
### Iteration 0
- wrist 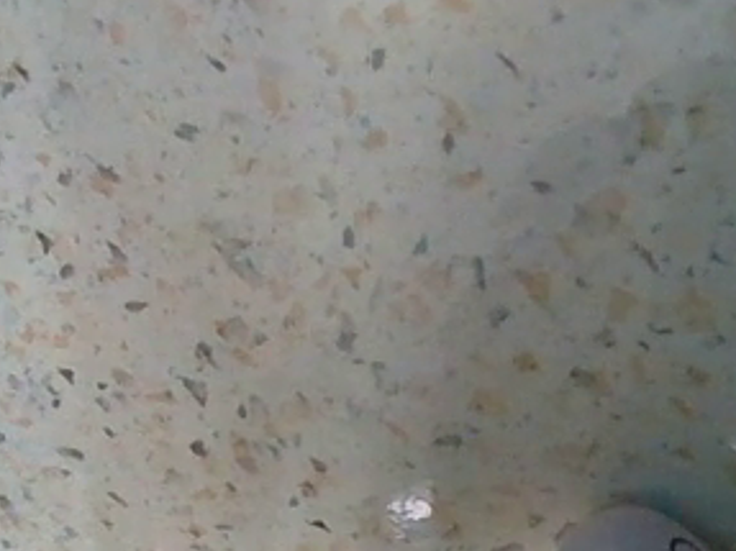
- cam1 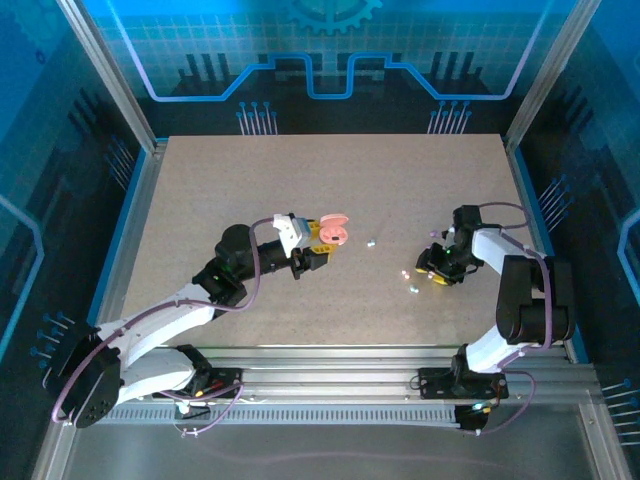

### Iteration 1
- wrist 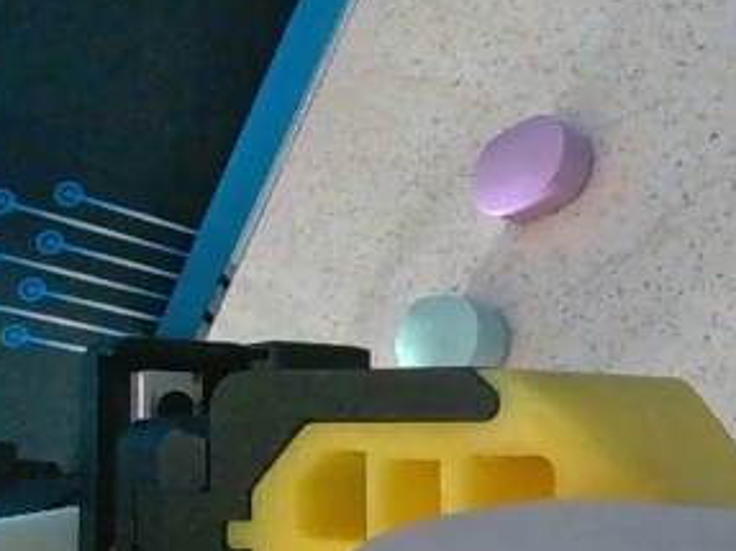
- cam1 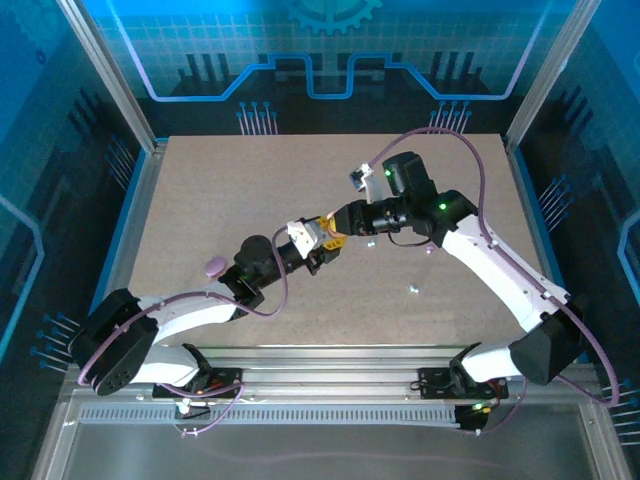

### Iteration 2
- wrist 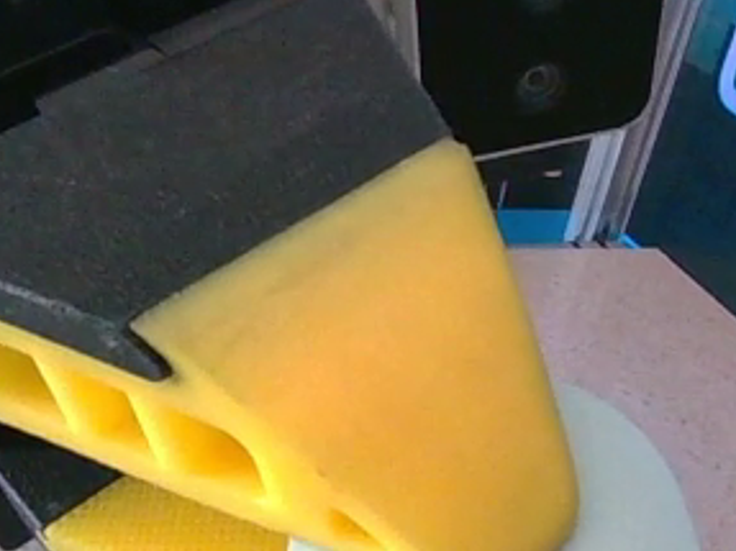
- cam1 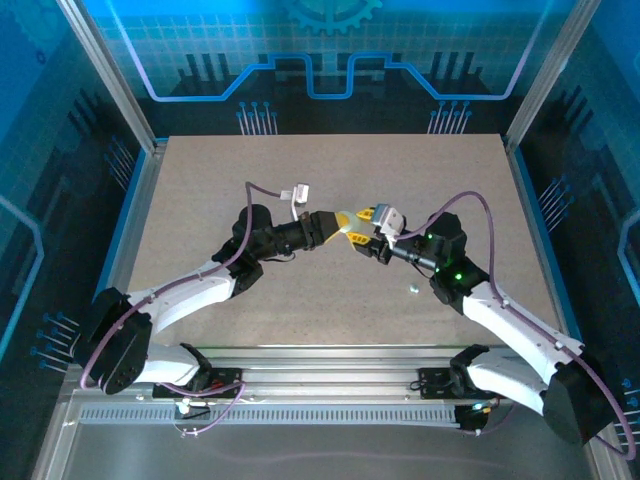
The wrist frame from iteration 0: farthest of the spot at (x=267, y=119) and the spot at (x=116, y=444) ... spot at (x=116, y=444)
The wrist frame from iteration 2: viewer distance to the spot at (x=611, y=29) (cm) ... 16
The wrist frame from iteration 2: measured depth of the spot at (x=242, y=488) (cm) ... 9
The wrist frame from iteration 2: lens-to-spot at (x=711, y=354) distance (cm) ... 72
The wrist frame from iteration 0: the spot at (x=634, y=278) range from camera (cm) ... 8
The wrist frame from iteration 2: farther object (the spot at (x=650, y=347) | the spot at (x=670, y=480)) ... spot at (x=650, y=347)
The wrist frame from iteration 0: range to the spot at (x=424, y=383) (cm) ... 9
